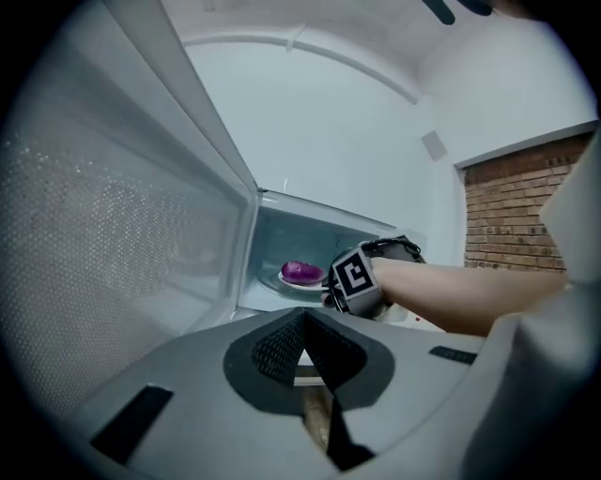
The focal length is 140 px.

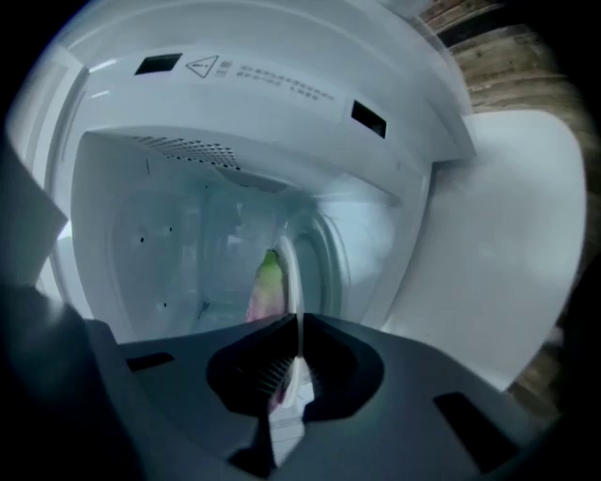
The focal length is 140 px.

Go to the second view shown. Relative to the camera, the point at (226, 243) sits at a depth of 268 millimetres.
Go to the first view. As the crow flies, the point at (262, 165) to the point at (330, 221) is 477 millimetres.
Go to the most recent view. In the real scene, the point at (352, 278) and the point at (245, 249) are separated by 220 millimetres, point to point.
